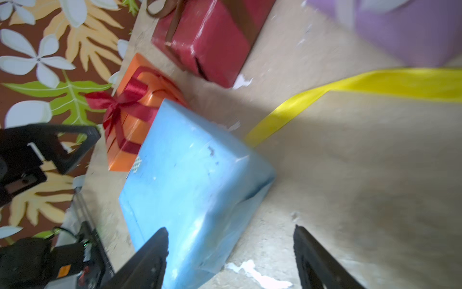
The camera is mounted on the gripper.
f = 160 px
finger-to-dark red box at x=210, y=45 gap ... 17.7 cm
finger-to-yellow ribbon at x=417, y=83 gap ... 16.7 cm
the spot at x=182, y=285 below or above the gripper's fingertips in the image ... below
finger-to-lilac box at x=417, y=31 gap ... 16.3 cm
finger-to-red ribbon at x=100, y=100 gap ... 28.1 cm
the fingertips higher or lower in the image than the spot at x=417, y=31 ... lower
